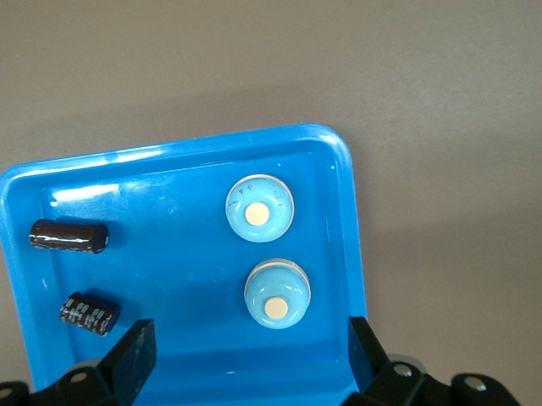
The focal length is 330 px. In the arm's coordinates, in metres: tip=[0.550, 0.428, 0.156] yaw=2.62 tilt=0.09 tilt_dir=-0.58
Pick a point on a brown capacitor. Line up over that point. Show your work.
Brown capacitor: pixel (47, 234)
Spot straight below the gripper: (274, 247)
Gap right in the picture ≈ -0.211 m
Gap up in the picture ≈ 0.017 m
Picture right, in the arm's axes = (cos(yaw), sin(yaw)) = (cos(2.62), sin(2.62)) = (-0.867, 0.498)
Picture up, in the arm's axes = (-sin(yaw), cos(yaw)) = (-0.498, -0.867)
Move = gap right × picture right + gap up × picture up = -0.211 × (-0.867, 0.498) + 0.017 × (-0.498, -0.867) = (0.174, -0.120) m
Target = tip + move = (0.550, 0.428) + (0.174, -0.120) = (0.724, 0.308) m
Distance to move = √(0.174² + (-0.120)²) = 0.211 m
Lined up to begin with (within 0.02 m)? 0.211 ≥ 0.02, so no
